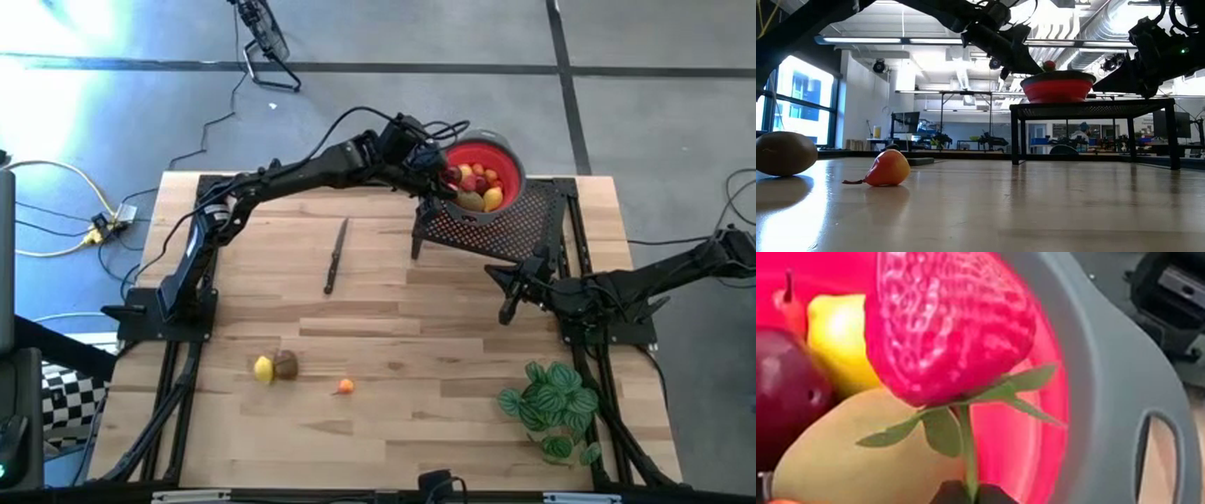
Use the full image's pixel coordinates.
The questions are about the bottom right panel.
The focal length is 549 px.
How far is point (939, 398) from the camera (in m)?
0.098
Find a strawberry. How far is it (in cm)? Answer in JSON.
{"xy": [951, 306], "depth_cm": 9.6}
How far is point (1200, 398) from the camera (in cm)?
46.3
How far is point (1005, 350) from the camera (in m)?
0.099
